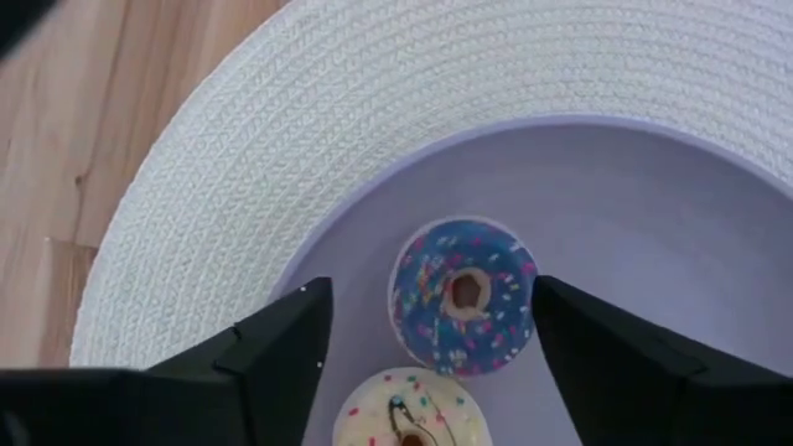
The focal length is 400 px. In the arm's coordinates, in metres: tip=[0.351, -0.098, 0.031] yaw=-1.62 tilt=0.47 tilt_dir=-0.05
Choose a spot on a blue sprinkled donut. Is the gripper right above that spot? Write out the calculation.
Blue sprinkled donut: pixel (462, 295)
Going straight down, the gripper lands at: (433, 296)
Error right in the image ≈ 0.010 m
Error up in the image ≈ 0.000 m
Image right, in the arm's axes = (cos(yaw), sin(yaw)) = (cos(-1.62), sin(-1.62)) = (-0.049, -0.999)
Image up, in the arm's axes = (-sin(yaw), cos(yaw)) = (0.999, -0.049)
Move = error right × image right + error up × image up = 0.010 × (-0.049, -0.999) + 0.000 × (0.999, -0.049) = (0.000, -0.010) m
Target = tip + move = (0.351, -0.098) + (0.000, -0.010) = (0.351, -0.108) m
Distance to move = √(0.000² + (-0.010)²) = 0.010 m
Lined up (within 0.02 m)? 0.010 < 0.02, so yes
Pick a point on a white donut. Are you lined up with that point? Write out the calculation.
White donut: pixel (399, 413)
Going straight down, the gripper lands at: (433, 296)
Error right in the image ≈ -0.010 m
Error up in the image ≈ -0.035 m
Image right, in the arm's axes = (cos(yaw), sin(yaw)) = (cos(-1.62), sin(-1.62)) = (-0.049, -0.999)
Image up, in the arm's axes = (-sin(yaw), cos(yaw)) = (0.999, -0.049)
Move = error right × image right + error up × image up = -0.010 × (-0.049, -0.999) + (-0.035) × (0.999, -0.049) = (-0.034, 0.012) m
Target = tip + move = (0.351, -0.098) + (-0.034, 0.012) = (0.317, -0.086) m
Distance to move = √((-0.034)² + 0.012²) = 0.036 m
Lined up (within 0.02 m)? 0.036 ≥ 0.02, so no
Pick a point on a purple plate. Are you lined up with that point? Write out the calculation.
Purple plate: pixel (656, 236)
Going straight down, the gripper lands at: (433, 296)
Error right in the image ≈ 0.074 m
Error up in the image ≈ 0.019 m
Image right, in the arm's axes = (cos(yaw), sin(yaw)) = (cos(-1.62), sin(-1.62)) = (-0.049, -0.999)
Image up, in the arm's axes = (-sin(yaw), cos(yaw)) = (0.999, -0.049)
Move = error right × image right + error up × image up = 0.074 × (-0.049, -0.999) + 0.019 × (0.999, -0.049) = (0.015, -0.075) m
Target = tip + move = (0.351, -0.098) + (0.015, -0.075) = (0.366, -0.173) m
Distance to move = √(0.015² + (-0.075)²) = 0.076 m
Lined up (within 0.02 m)? 0.076 ≥ 0.02, so no
